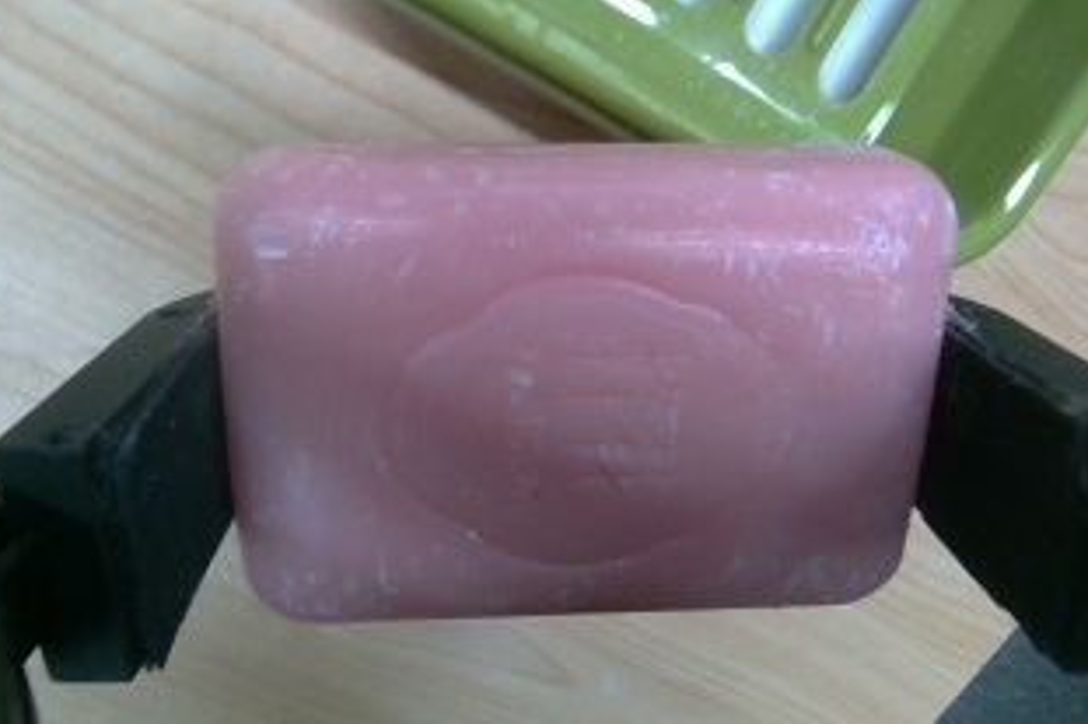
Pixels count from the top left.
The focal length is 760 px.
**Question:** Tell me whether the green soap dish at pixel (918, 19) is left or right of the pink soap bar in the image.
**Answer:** right

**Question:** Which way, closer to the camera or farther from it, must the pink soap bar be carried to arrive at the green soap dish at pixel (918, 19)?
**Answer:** farther

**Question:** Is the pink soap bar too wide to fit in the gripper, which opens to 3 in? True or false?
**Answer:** False.

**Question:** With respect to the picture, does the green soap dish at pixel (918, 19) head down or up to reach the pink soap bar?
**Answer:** down

